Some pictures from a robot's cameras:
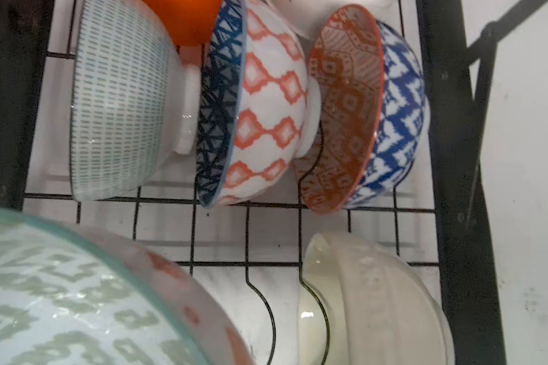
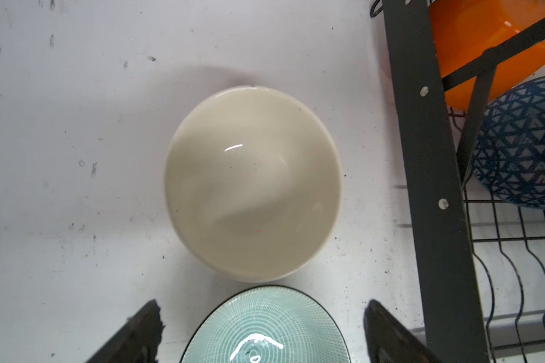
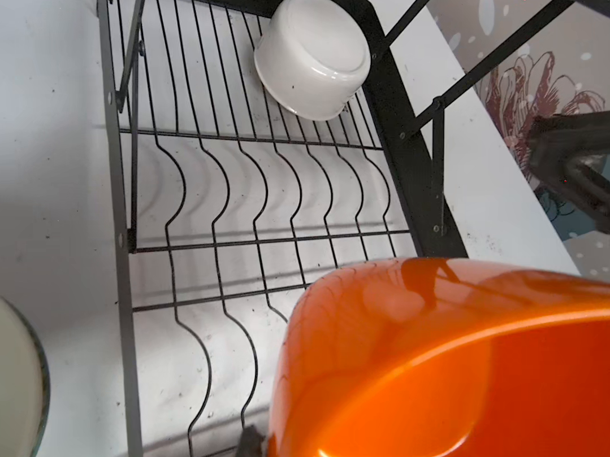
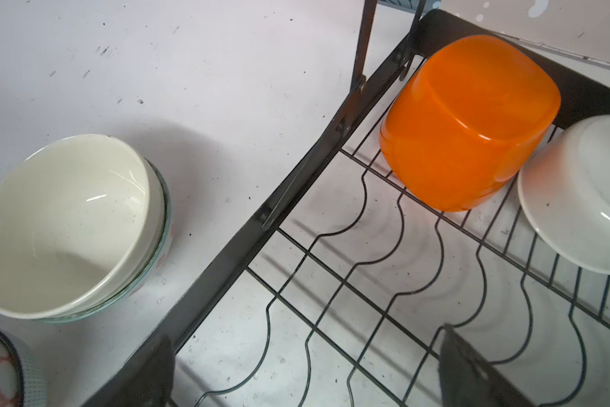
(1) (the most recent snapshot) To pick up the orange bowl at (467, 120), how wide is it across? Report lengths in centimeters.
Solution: approximately 9.5 centimeters
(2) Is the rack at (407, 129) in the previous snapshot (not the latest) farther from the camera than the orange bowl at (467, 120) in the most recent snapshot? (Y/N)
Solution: Y
